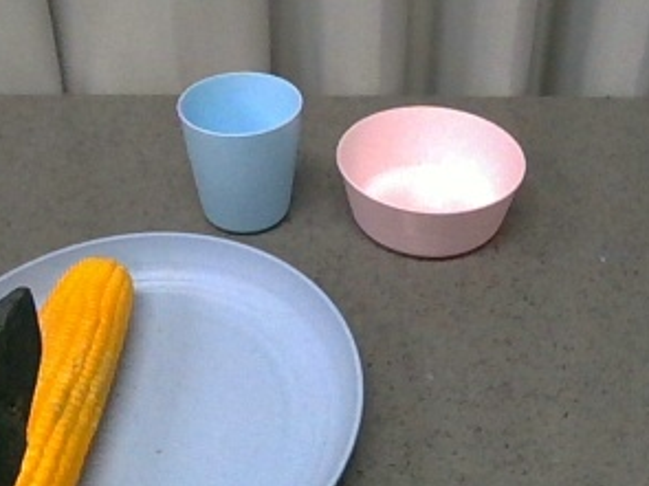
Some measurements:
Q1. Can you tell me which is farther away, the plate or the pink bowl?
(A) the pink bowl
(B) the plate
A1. (A)

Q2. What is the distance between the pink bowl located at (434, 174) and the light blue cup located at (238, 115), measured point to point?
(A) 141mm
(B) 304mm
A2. (A)

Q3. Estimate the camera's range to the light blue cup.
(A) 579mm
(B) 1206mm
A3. (A)

